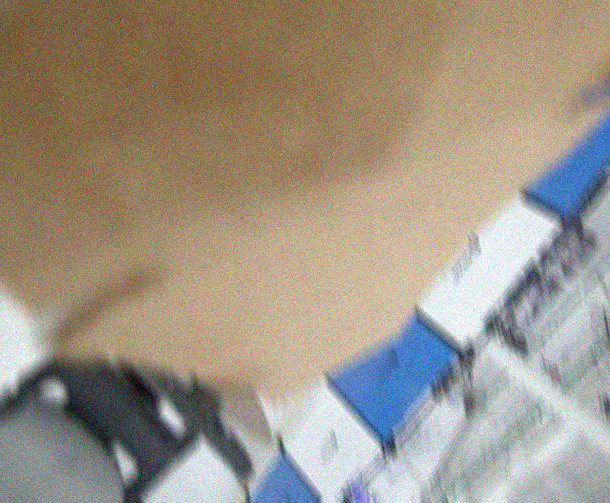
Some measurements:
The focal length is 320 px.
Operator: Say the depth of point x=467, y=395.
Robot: 19.1 ft
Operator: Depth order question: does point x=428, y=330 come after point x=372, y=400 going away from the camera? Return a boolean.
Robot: False
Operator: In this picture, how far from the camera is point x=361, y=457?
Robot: 11.5 ft
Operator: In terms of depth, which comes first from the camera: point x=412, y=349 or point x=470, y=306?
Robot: Point x=470, y=306
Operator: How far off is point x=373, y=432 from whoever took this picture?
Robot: 11.1 ft
